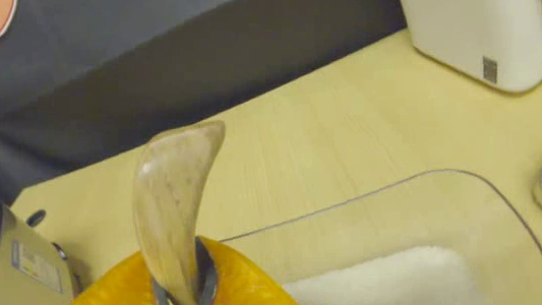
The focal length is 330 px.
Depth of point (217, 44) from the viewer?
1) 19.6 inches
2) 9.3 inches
1
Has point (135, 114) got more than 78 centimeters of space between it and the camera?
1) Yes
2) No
2
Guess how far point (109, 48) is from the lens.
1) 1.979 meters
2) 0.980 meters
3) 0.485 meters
3
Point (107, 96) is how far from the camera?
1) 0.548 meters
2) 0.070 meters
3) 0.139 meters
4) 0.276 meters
1
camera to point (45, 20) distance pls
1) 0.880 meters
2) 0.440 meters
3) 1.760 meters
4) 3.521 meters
2
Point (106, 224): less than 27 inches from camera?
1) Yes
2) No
1
